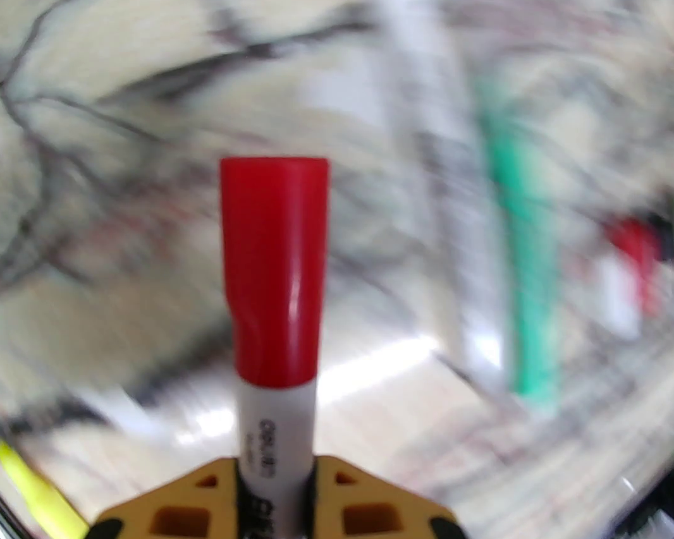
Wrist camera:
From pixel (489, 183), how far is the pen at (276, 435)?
9.5 cm
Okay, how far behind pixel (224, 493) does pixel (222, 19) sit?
2.5 cm
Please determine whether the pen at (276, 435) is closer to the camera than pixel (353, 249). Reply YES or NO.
YES
